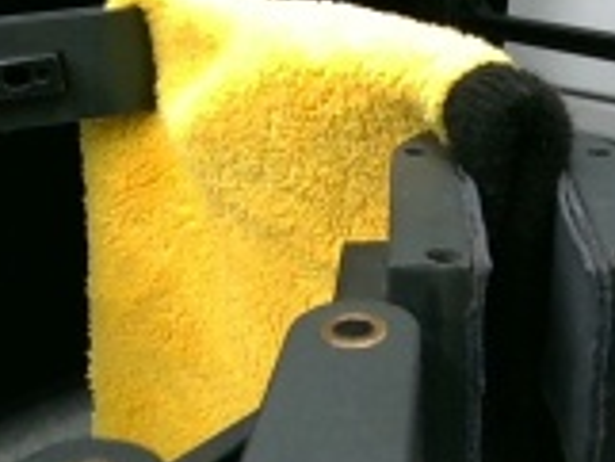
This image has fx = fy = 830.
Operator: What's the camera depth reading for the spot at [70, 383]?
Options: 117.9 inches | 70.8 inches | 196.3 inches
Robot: 70.8 inches
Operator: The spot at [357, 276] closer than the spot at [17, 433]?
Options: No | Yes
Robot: Yes
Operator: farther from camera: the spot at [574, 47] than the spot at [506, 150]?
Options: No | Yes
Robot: Yes
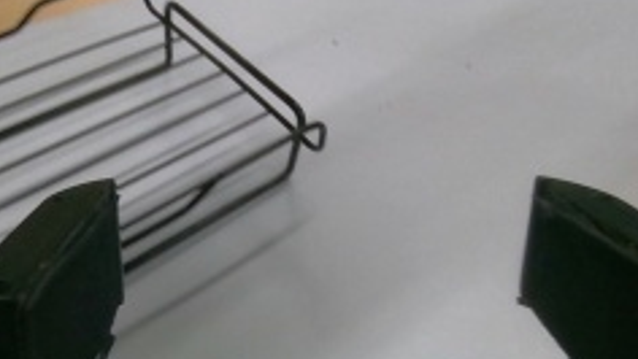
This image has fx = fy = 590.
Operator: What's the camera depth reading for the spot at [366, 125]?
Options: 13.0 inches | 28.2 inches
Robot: 13.0 inches
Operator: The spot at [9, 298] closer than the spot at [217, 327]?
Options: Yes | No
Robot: Yes
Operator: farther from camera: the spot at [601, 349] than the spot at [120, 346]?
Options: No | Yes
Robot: No
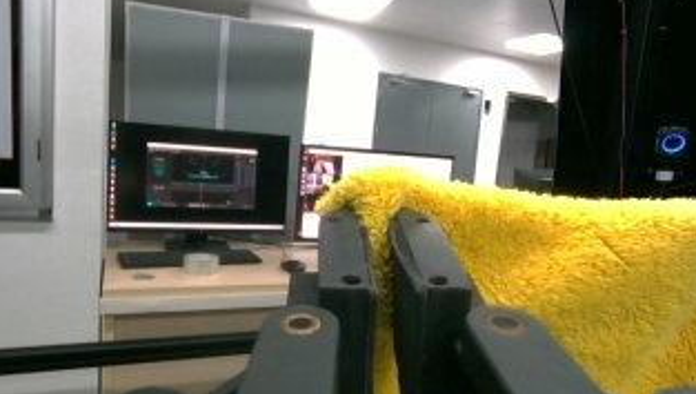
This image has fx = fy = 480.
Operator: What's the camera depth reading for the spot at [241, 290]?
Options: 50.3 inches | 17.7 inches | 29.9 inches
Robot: 50.3 inches
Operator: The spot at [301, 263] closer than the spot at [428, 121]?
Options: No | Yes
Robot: Yes
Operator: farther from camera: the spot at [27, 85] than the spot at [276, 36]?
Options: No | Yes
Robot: No
